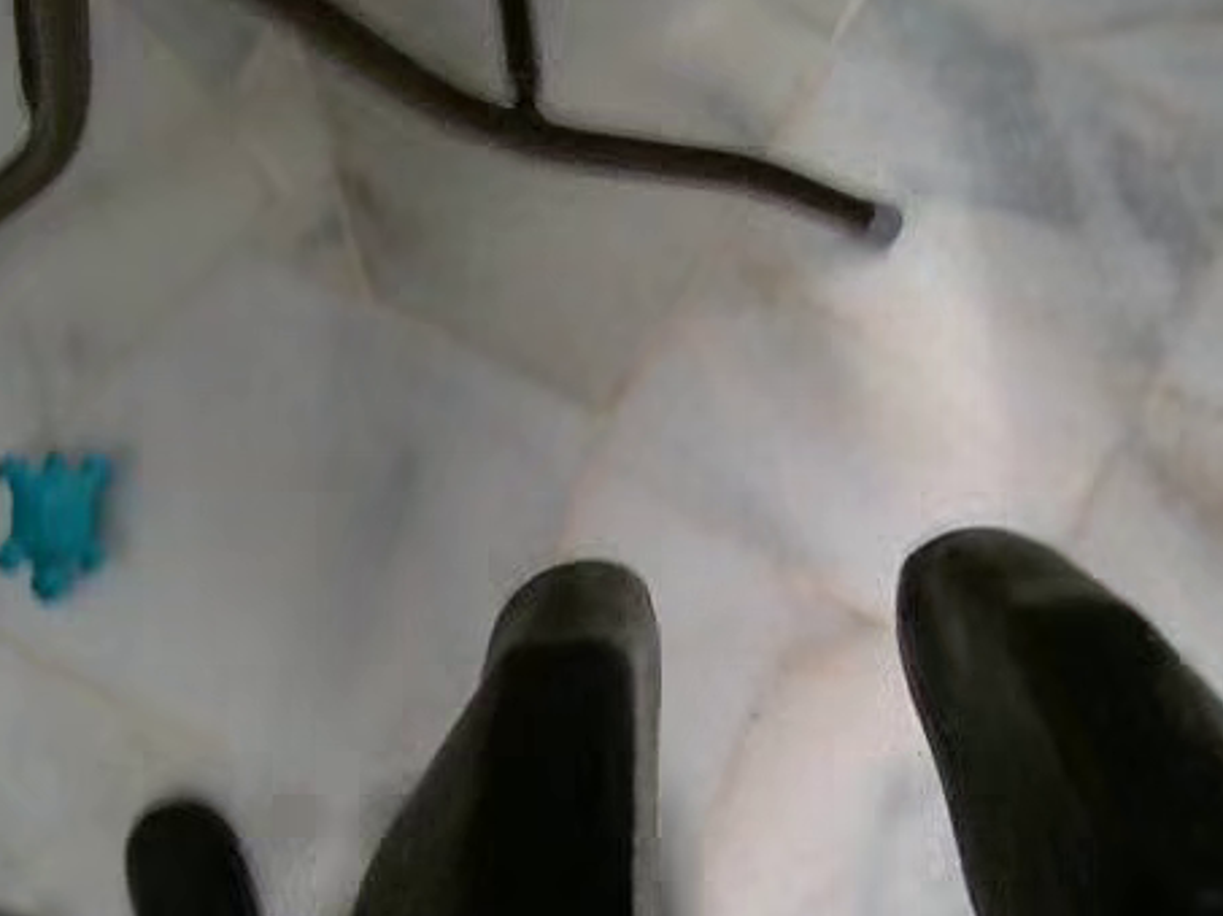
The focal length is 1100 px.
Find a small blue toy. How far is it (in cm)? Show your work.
Position in the image: (52, 517)
Edge pixels: (53, 452), (53, 601)
Size in the image = 601 - 452 = 149 px
Real size ~ 9.0 cm
Depth = focal length * real size / size in the image = 1100 * 9.0 / 149 = 66.4 cm
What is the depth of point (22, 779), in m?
0.66
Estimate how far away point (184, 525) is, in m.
0.67
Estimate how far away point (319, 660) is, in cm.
65.6
